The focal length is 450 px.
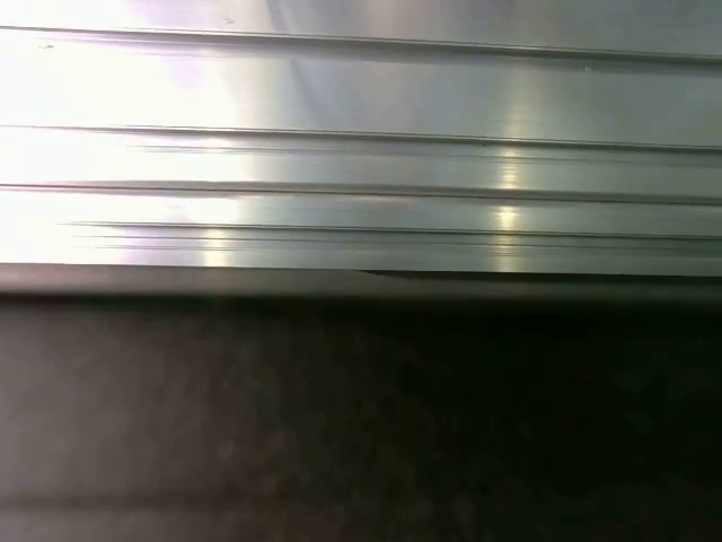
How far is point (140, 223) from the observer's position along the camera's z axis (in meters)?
0.195

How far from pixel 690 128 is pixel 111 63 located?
25.3cm

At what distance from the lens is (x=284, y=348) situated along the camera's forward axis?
174 mm

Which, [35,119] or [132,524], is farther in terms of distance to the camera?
[35,119]

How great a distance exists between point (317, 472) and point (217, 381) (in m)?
0.052

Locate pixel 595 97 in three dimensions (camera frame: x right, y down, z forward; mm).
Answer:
(104, -80, 195)

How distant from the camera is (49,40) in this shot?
18.2 centimetres

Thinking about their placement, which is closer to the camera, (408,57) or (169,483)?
(169,483)

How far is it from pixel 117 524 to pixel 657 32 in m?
0.296

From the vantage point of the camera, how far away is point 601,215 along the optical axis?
0.204 meters

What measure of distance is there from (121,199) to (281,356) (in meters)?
0.100

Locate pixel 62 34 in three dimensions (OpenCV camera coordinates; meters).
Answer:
(-0.122, -0.101, 0.182)

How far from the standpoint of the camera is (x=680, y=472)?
0.586 feet

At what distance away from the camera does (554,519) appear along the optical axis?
17.4 centimetres

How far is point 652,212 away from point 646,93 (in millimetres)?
53

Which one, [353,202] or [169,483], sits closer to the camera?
[169,483]

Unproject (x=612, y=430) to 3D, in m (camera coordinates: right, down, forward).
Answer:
(0.102, 0.061, 0.178)

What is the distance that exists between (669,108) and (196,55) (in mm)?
207

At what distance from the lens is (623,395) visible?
0.180m

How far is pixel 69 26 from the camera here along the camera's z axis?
0.182 meters

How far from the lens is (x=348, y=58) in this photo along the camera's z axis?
18.9 centimetres
